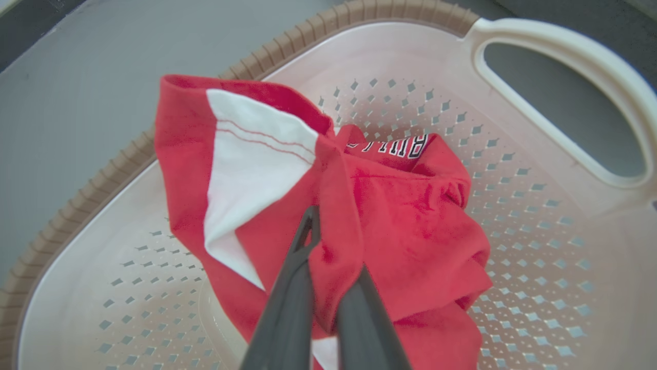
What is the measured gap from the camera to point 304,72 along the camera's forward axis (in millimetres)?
157

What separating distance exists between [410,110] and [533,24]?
0.089 metres

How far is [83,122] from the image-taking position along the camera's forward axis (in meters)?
0.331

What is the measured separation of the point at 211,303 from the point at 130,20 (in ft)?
1.427

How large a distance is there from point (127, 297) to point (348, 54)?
0.239 m

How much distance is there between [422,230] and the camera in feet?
0.442

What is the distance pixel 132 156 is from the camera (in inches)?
5.00

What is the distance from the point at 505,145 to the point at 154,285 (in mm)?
284

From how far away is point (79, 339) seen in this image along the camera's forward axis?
14.7cm

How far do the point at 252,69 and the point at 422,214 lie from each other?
0.396ft

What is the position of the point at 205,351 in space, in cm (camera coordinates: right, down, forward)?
(-11.8, 14.7, 23.3)

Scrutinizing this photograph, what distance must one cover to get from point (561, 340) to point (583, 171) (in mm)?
93

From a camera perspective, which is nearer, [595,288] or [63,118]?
[595,288]

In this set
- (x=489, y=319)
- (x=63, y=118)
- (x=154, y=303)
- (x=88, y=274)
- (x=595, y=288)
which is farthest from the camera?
(x=63, y=118)

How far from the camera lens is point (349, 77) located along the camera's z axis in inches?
7.00

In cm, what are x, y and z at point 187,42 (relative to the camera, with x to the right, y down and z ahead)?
(-20.5, -22.4, 35.3)

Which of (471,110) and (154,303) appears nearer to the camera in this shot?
(471,110)

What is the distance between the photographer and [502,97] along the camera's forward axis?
0.137m

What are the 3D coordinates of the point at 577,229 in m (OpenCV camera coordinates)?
(0.142, 0.019, 0.136)

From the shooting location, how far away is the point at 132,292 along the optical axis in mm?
190

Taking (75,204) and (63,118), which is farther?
(63,118)

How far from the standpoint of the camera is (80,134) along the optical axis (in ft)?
1.074

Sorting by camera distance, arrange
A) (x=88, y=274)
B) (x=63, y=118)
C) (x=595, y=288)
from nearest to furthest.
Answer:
(x=595, y=288) → (x=88, y=274) → (x=63, y=118)
